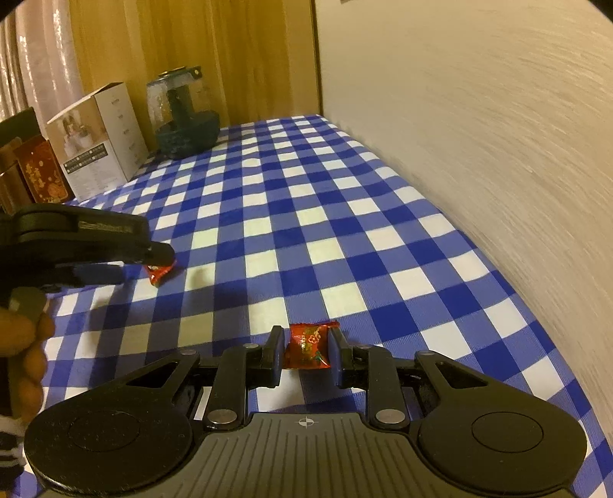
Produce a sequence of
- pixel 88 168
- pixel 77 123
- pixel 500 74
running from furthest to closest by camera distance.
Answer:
1. pixel 88 168
2. pixel 77 123
3. pixel 500 74

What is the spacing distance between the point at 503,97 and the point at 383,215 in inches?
6.38

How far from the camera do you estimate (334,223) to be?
0.891ft

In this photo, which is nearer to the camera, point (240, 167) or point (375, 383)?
point (375, 383)

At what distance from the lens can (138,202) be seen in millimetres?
363

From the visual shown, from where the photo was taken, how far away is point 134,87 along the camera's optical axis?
42.6cm

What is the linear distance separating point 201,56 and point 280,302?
532 millimetres

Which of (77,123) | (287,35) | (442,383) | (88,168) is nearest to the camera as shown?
(442,383)

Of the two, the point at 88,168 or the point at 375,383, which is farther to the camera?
the point at 88,168

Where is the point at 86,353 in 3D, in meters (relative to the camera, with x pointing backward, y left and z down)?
(-0.181, 0.185, 0.074)

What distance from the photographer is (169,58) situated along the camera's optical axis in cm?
41.3

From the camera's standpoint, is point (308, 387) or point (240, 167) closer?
point (308, 387)

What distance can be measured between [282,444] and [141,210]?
38.4cm

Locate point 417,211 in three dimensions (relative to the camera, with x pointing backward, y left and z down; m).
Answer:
(-0.269, -0.112, -0.054)

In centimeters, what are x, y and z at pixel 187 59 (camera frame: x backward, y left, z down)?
(-42.7, 23.6, -41.1)

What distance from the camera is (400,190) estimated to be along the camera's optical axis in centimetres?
29.9

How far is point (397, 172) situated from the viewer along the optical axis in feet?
1.135

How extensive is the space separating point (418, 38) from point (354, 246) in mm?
230

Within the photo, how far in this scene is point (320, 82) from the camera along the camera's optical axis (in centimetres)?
53.0

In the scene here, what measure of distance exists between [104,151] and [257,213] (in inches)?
13.35

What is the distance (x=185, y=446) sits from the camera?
0.148 feet

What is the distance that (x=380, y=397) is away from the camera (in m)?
0.065

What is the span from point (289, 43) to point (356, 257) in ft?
1.659
